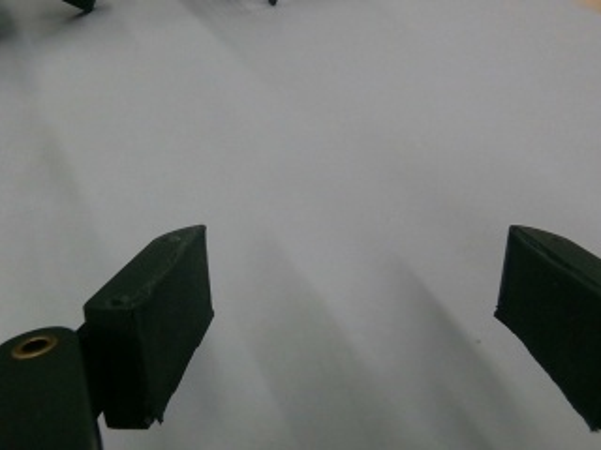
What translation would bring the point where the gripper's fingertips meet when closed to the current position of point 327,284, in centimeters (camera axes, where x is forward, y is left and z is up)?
(1.9, 0.6, -1.0)

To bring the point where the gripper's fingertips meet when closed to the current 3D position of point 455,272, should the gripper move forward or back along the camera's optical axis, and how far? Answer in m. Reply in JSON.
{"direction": "forward", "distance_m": 0.019}

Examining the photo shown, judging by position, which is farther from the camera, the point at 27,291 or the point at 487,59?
the point at 487,59

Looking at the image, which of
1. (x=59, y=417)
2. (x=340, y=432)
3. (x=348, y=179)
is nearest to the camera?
(x=59, y=417)

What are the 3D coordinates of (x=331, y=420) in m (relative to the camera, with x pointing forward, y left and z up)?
(0.108, -0.008, -0.052)

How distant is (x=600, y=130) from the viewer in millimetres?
164

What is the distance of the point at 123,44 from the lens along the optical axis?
0.211m

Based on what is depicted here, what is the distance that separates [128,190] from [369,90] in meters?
0.110

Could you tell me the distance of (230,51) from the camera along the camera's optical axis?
0.669 ft

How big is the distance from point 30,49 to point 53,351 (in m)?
0.207

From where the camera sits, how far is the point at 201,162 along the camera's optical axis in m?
0.162

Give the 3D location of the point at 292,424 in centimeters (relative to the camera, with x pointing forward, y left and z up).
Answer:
(10.8, 0.2, -5.3)

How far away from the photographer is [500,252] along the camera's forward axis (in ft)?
0.439

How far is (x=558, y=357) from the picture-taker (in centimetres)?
7.6

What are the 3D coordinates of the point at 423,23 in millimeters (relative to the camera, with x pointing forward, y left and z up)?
(213, -66, 107)

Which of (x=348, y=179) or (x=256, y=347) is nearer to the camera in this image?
(x=256, y=347)

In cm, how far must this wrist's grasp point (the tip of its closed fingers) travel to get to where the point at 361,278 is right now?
2.2

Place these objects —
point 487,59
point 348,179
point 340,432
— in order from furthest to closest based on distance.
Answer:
point 487,59
point 348,179
point 340,432

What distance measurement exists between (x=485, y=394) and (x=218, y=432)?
73 mm

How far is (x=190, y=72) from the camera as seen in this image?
0.642 feet

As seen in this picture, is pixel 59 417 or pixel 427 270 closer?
pixel 59 417

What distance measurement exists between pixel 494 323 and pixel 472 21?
170 millimetres

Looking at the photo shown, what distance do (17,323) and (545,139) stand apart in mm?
201

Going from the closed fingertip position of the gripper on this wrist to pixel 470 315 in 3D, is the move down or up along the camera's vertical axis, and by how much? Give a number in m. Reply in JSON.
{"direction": "down", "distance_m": 0.019}

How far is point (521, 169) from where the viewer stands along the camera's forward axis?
15.4 cm

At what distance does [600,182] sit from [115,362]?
0.557ft

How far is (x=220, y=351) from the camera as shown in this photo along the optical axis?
4.71 inches
